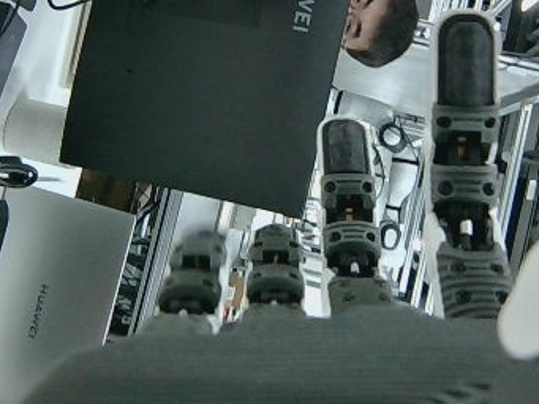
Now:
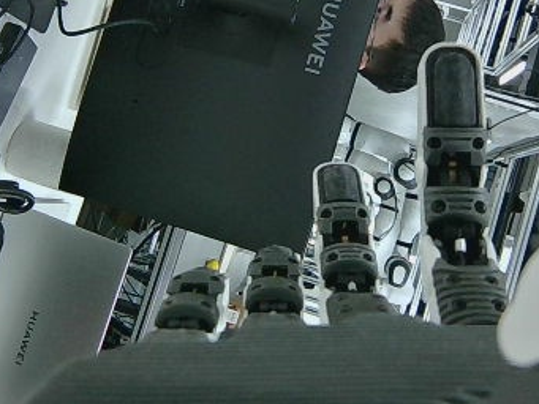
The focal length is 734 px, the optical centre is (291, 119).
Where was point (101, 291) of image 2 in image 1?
[107, 263]
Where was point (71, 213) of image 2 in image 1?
[71, 187]
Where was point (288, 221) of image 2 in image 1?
[287, 176]
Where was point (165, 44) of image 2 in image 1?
[154, 13]
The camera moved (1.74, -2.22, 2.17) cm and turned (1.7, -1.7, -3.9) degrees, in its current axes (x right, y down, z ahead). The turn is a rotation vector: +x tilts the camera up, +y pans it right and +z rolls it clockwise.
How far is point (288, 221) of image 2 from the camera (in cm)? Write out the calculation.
Match in image 1: (287, 176)
Lens distortion: small
Without the rotation = (287, 176) rotated by (-1.7, 1.7, 3.9) degrees = (304, 198)
Disparity in y = 198 - 221 = -23 px
Pixels from centre = 198 - 119 = 79 px
Depth = (focal length × move down - pixels from centre × move ahead) / disparity = (734 × (-2.22) - 79 × 2.17) / (-23) = (-1629.48 - 171.43) / (-23) = -1800.91 / (-23) = 78.3 cm
